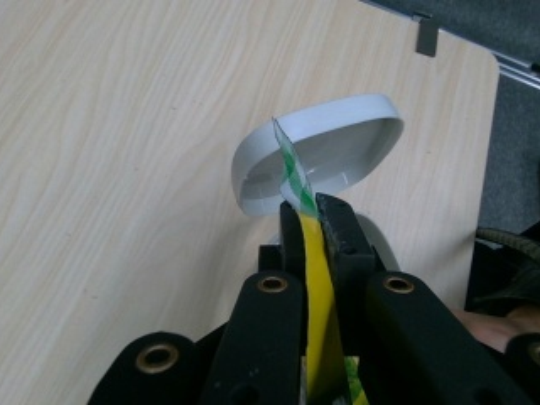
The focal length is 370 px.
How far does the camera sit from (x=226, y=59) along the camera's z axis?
1.144 ft

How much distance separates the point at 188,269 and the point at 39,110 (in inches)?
7.34

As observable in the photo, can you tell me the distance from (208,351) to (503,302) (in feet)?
0.70

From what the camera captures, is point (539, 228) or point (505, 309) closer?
point (505, 309)

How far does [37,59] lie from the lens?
1.075ft

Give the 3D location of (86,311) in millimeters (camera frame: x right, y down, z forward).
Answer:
(-133, 79, 269)

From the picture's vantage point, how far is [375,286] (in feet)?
0.23

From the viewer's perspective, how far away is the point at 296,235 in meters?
0.09

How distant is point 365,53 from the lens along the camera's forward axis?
1.211 feet

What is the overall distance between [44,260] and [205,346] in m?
0.26

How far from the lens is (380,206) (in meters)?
0.32

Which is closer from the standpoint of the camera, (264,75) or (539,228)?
(264,75)

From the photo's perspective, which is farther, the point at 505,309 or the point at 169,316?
the point at 169,316

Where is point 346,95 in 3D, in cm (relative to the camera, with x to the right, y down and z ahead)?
(7.4, -10.3, 35.1)

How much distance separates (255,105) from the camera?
33.7cm

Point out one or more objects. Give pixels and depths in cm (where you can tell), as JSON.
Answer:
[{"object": "yellow film", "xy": [319, 286]}, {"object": "bowl", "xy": [328, 144], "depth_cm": 16.4}]

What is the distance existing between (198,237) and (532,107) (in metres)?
1.35

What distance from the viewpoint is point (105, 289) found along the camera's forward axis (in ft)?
0.90
